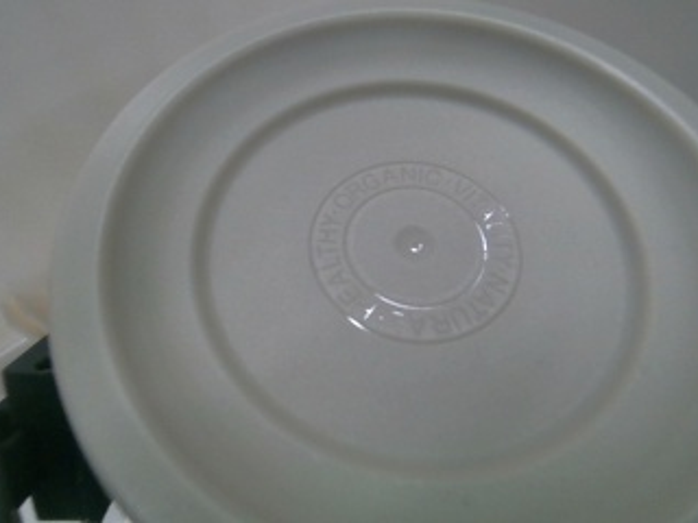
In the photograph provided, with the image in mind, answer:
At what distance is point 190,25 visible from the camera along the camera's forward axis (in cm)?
9.3

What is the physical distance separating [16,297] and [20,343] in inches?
0.48

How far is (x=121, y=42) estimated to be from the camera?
10.0cm

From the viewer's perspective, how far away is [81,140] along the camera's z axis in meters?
0.107

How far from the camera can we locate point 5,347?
125mm

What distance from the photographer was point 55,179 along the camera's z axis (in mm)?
110

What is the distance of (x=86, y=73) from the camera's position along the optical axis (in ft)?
0.327

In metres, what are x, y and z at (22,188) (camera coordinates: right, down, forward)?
(-0.075, -0.017, 0.106)

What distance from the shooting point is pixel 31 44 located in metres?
0.090

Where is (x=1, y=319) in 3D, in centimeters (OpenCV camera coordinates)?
(-9.2, 1.5, 12.3)

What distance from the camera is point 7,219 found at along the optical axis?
0.356 ft
